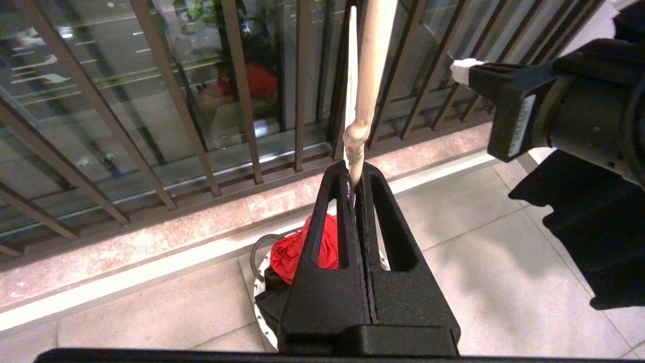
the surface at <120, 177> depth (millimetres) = 835
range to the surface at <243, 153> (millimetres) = 951
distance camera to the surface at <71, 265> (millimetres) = 922
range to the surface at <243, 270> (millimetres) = 1198
